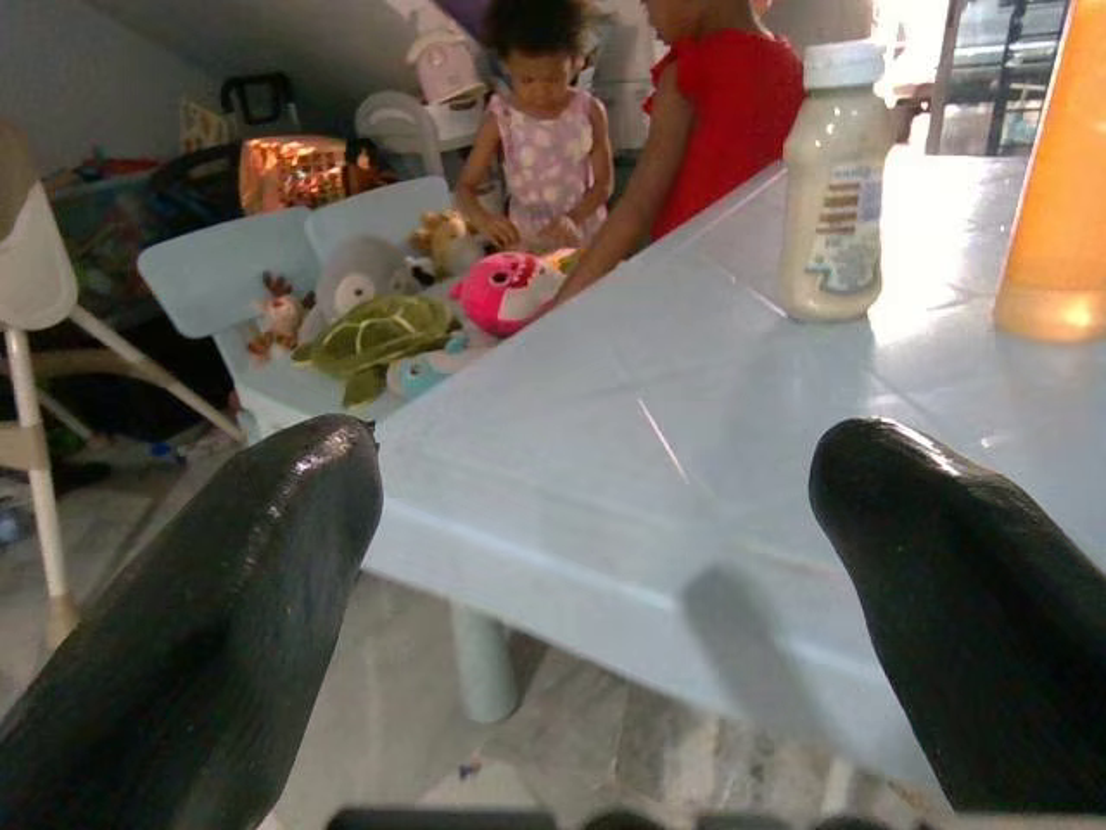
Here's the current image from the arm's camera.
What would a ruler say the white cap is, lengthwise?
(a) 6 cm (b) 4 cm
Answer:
(b) 4 cm
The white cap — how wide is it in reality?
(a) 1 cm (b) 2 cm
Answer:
(b) 2 cm
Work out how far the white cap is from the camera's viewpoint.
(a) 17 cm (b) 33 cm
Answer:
(b) 33 cm
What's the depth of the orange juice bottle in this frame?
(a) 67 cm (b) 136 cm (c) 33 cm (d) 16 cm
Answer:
(c) 33 cm
